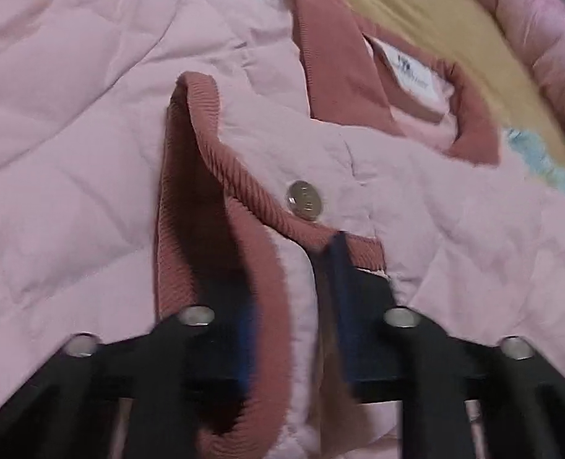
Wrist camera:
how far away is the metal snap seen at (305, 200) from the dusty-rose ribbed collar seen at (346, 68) ~13.2 cm
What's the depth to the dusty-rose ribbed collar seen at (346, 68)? ~21.7 cm
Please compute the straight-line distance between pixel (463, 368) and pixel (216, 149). ~9.4 cm
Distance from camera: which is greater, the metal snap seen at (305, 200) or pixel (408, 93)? pixel (408, 93)
